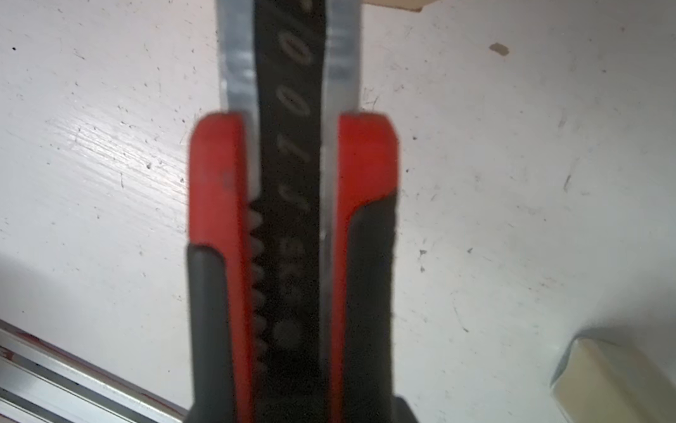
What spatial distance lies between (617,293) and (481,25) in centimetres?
15.9

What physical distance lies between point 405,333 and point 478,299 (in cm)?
4.5

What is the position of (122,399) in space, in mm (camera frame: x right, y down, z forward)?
(-142, 114, 277)

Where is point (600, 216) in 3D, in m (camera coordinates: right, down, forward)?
(0.137, 0.001, 0.239)

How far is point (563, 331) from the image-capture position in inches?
10.33

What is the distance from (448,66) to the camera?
0.211m

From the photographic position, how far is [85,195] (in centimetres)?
22.9

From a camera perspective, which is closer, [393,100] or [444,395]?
[393,100]

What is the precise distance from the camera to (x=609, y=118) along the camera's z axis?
0.222 m

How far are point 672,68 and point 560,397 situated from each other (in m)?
0.173

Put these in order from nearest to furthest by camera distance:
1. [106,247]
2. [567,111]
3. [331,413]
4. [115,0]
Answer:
[331,413] < [115,0] < [567,111] < [106,247]

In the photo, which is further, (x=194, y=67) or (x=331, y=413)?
(x=194, y=67)

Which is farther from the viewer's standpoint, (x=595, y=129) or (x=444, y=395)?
(x=444, y=395)

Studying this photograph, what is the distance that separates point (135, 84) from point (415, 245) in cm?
17.0

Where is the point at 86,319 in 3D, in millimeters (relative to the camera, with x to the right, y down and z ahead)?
(-156, 62, 256)

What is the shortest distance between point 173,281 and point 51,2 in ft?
0.503

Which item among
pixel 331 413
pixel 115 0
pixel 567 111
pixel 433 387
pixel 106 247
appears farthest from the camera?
pixel 433 387

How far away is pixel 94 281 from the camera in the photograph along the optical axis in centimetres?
24.8

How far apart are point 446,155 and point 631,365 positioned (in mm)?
142

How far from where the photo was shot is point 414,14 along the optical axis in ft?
0.663

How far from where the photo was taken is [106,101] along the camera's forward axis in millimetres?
212

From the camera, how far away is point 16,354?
26.4 cm

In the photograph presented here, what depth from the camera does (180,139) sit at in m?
0.220
